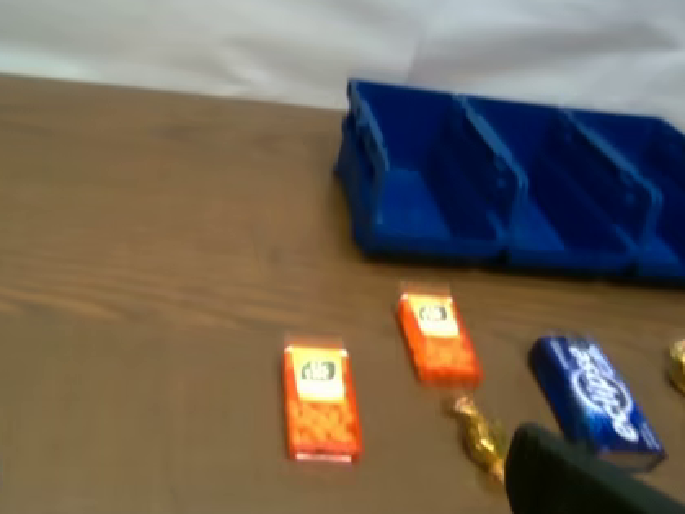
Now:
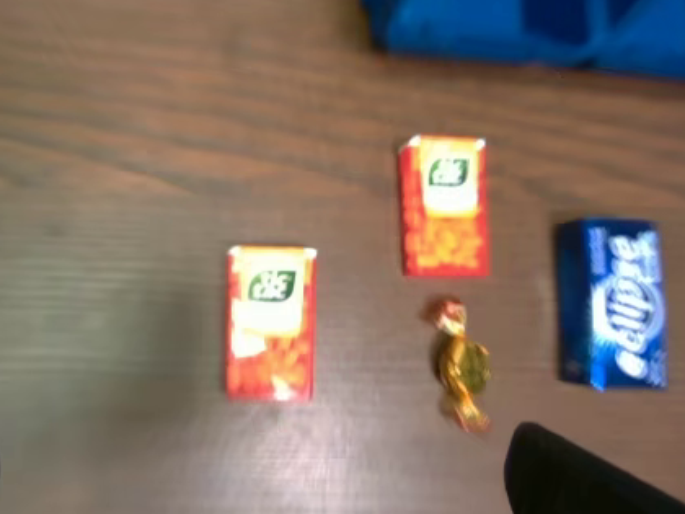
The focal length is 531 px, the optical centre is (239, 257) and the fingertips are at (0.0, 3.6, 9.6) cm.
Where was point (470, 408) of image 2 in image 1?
[498, 468]
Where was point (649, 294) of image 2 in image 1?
[612, 383]
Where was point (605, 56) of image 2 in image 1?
[512, 246]
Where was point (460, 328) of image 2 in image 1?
[474, 412]
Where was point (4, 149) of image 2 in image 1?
[124, 299]
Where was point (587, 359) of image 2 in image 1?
[588, 431]
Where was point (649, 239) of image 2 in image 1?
[594, 348]
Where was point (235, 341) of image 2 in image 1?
[294, 407]
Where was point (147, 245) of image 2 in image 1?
[223, 356]
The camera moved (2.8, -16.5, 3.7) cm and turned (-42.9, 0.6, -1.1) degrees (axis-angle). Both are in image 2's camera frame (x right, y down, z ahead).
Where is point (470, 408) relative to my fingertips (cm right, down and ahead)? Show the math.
Same point in image 1: (498, 468)
Lens distortion: small
Without the rotation = (498, 468) rotated by (42.9, -0.6, 1.1) degrees = (489, 56)
Parallax in y = 56 − 408 = -352 px
Pixels from centre = 56 − 257 = -201 px
Depth = (focal length × move down − pixels from centre × move ahead) / parallax = (531 × (-16.5) − (-201) × 3.7) / (-352) = (-8761.5 − (-743.7)) / (-352) = -8017.8 / (-352) = 22.8 cm
Right of the camera = (x − centre x) × depth / focal length = (470 − 239) × 22.8 / 531 = 9.9 cm
Down from the camera = (y − centre y) × depth / focal length = (408 − 257) × 22.8 / 531 = 6.5 cm
Offset = (right, down, depth) − fingertips = (9.9, 6.5, 22.8) − (0.0, 3.6, 9.6) = (9.9, 2.9, 13.2) cm
Between the fingers? no
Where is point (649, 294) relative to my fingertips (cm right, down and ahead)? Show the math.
Same point in image 1: (612, 383)
Lens distortion: small
Without the rotation = (612, 383) rotated by (42.9, -0.6, 1.1) degrees = (646, -35)
Parallax in y = -35 − 294 = -329 px
Pixels from centre = -35 − 257 = -292 px
Depth = (focal length × move down − pixels from centre × move ahead) / parallax = (531 × (-16.5) − (-292) × 3.7) / (-329) = (-8761.5 − (-1080.4)) / (-329) = -7681.1 / (-329) = 23.3 cm
Right of the camera ≈ 18.2 cm
Down from the camera ≈ 1.6 cm
Offset = (right, down, depth) − fingertips = (18.2, 1.6, 23.3) − (0.0, 3.6, 9.6) = (18.2, -2.0, 13.7) cm
Between the fingers? no
